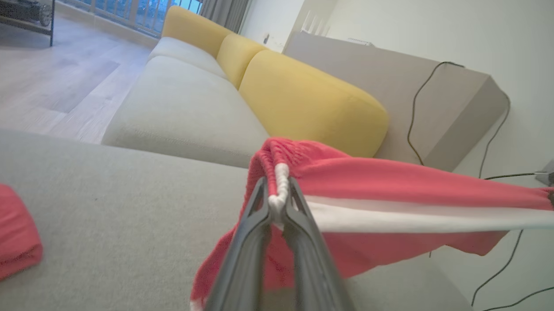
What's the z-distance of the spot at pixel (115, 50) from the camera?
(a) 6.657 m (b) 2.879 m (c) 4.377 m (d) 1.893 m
d

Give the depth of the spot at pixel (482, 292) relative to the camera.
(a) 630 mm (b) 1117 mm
a

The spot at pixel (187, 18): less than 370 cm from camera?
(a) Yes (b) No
a

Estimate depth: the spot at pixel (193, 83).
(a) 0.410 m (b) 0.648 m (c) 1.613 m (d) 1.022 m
d

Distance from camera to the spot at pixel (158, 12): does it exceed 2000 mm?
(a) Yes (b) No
a

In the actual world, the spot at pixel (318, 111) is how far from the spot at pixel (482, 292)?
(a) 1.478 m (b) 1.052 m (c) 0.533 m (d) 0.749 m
d

